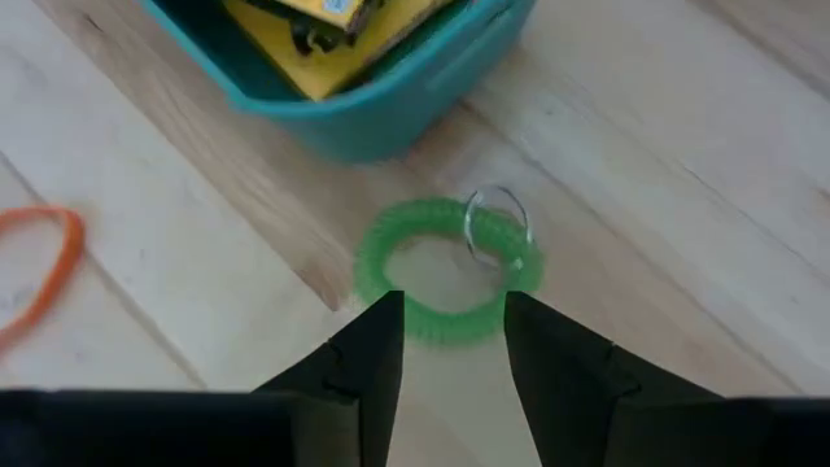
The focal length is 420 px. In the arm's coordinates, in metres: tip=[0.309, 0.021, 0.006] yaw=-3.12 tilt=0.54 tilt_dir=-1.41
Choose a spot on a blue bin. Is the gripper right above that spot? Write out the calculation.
Blue bin: at (358, 127)
Spot straight below the gripper: (456, 309)
Gap right in the image ≈ -0.022 m
Gap up in the image ≈ 0.039 m
Image right, in the arm's axes = (cos(yaw), sin(yaw)) = (cos(-3.12), sin(-3.12)) = (-1.000, -0.022)
Image up, in the arm's axes = (-sin(yaw), cos(yaw)) = (0.022, -1.000)
Move = gap right × image right + gap up × image up = -0.022 × (-1.000, -0.022) + 0.039 × (0.022, -1.000) = (0.023, -0.039) m
Target = tip + move = (0.309, 0.021) + (0.023, -0.039) = (0.332, -0.018) m
Distance to move = √(0.023² + (-0.039)²) = 0.045 m
Lined up (within 0.02 m)? 0.045 ≥ 0.02, so no
